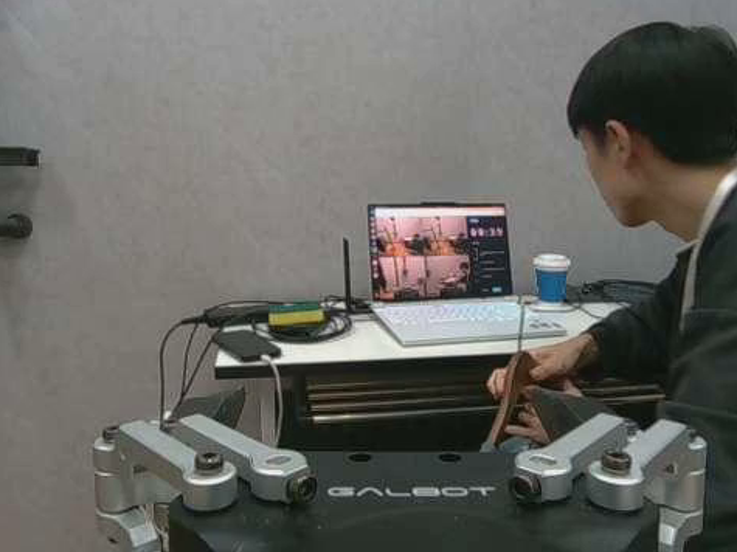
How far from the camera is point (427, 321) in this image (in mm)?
1275

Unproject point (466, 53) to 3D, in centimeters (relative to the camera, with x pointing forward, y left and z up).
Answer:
(155.0, -25.2, 57.5)

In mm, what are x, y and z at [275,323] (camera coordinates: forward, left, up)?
(1235, 189, -95)

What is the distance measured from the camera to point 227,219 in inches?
59.87

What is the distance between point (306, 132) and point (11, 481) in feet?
3.818

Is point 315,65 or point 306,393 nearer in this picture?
point 306,393

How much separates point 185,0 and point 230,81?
8.34 inches

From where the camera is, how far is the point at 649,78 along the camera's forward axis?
66.5 centimetres

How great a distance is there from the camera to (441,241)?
1.427 m

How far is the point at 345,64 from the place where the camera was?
1.506 meters

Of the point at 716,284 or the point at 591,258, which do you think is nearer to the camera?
the point at 716,284

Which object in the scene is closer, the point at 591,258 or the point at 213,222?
the point at 213,222

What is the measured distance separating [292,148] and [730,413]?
3.894ft

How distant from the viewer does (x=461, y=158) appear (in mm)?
1594

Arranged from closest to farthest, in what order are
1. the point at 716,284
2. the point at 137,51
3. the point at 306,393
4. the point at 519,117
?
1. the point at 716,284
2. the point at 306,393
3. the point at 137,51
4. the point at 519,117

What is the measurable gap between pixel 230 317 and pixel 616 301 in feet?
3.145

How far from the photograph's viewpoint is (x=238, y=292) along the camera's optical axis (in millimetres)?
1554

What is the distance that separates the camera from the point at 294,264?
61.74 inches

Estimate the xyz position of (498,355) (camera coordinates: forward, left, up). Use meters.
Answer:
(1.117, -0.238, -0.146)

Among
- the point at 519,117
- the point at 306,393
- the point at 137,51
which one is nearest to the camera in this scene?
the point at 306,393

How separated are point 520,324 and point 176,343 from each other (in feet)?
2.818

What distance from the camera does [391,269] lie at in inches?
54.76

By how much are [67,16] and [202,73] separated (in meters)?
0.329
